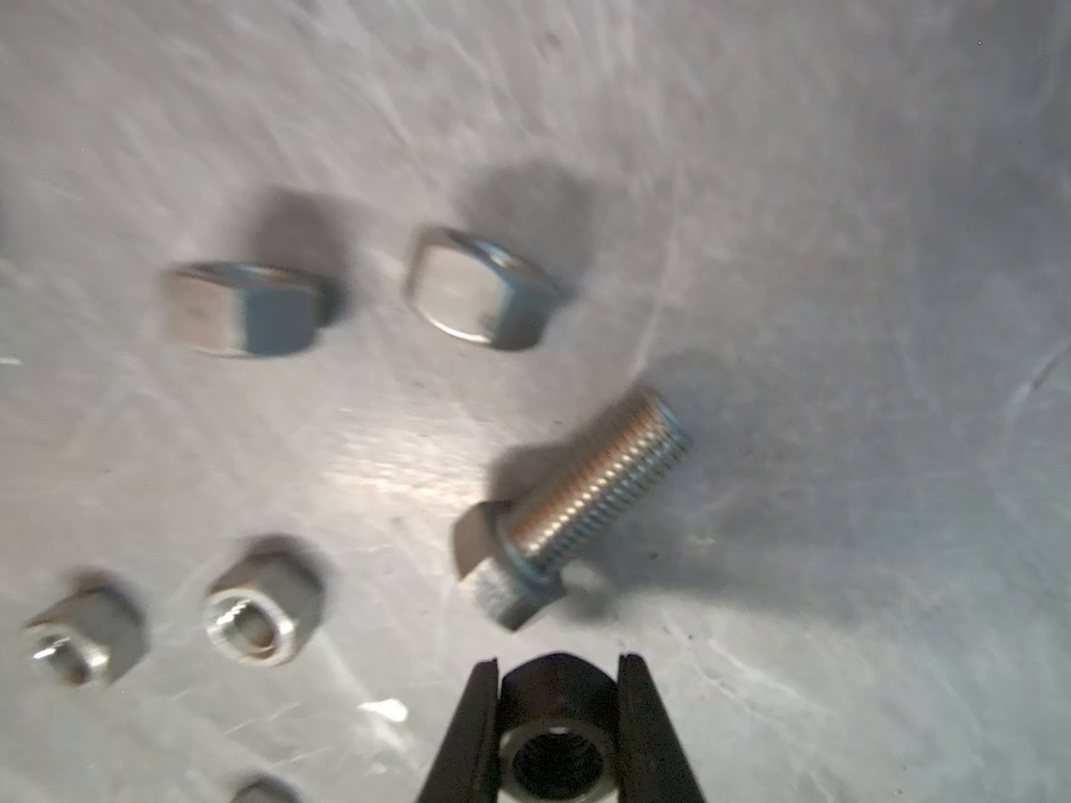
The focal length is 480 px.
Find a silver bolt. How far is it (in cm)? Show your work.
Pixel: (514, 543)
Edges: (463, 591), (683, 428)
Span in pixels = √((683 − 463)² + (591 − 428)²) = 274 px
Physical span ≈ 4.9 cm
Depth = focal length × physical span / span in pixels = 480 × 4.9 / 274 = 8.6 cm
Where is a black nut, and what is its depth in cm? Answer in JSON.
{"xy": [557, 697], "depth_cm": 8.1}
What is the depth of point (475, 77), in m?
0.09
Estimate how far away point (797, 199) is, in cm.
8.5
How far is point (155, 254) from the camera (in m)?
0.10
